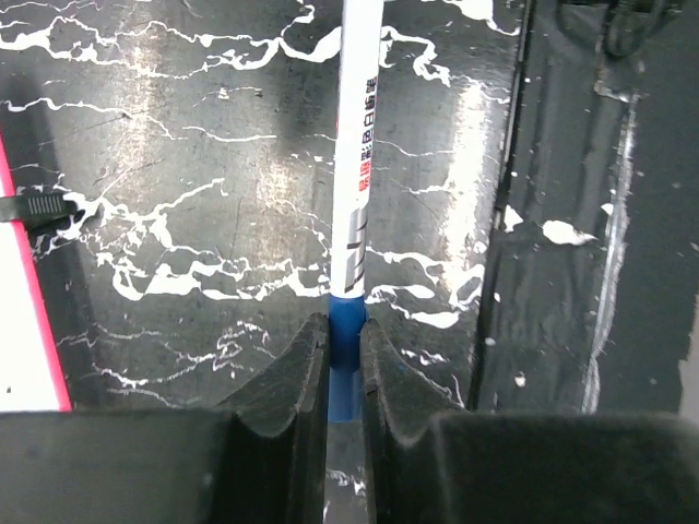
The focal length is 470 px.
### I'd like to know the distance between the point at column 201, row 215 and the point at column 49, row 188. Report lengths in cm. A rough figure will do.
9

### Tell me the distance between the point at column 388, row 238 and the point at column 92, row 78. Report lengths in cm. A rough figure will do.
20

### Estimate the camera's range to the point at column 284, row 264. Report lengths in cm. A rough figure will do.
28

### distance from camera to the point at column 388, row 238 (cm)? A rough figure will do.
27

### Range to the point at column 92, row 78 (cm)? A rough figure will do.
27

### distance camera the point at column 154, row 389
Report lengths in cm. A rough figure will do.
28

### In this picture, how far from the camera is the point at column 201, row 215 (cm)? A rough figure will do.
28

